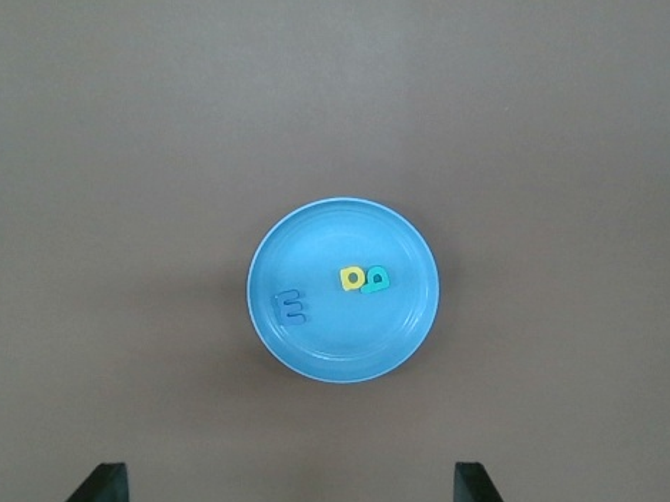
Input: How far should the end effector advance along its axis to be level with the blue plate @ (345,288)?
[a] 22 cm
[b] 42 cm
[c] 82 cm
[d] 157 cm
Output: b
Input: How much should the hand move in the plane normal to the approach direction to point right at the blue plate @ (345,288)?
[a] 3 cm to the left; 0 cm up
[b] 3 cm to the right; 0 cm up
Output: b
